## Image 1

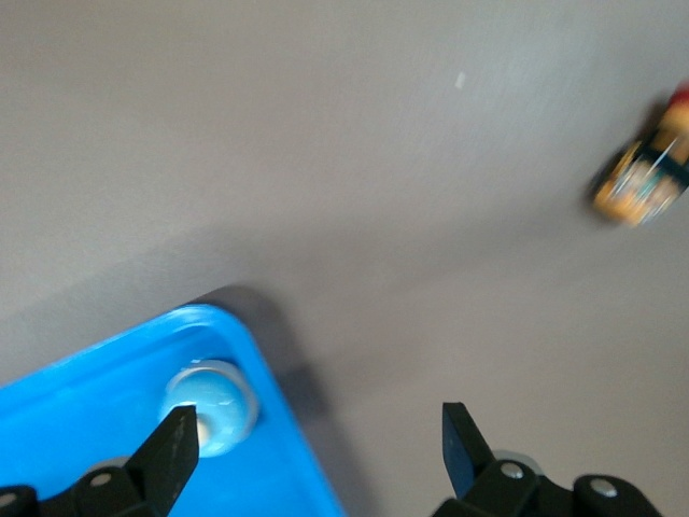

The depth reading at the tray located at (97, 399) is 305 millimeters.
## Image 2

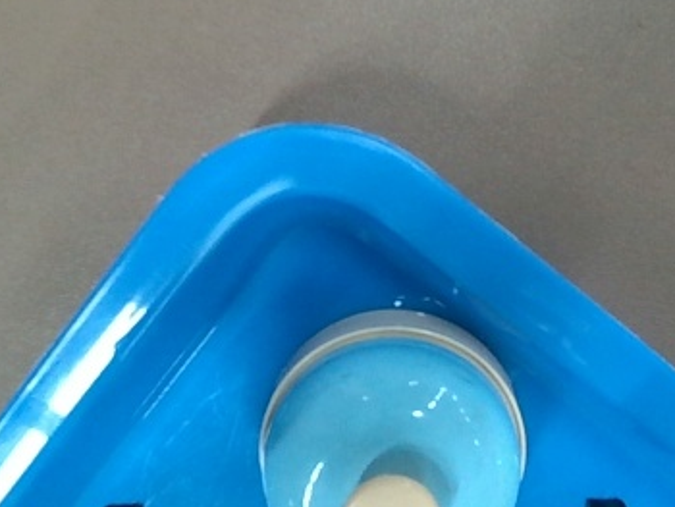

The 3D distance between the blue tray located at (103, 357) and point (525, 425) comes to 102 millimeters.
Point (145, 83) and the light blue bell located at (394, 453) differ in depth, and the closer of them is the light blue bell located at (394, 453).
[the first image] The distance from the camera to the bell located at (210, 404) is 267 millimeters.
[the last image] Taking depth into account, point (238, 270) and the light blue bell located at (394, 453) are 55 millimeters apart.
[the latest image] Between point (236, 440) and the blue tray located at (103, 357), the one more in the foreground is the blue tray located at (103, 357).
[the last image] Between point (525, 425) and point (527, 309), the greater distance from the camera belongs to point (525, 425).
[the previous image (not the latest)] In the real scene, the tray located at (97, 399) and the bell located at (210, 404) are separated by 104 millimeters, point to point.
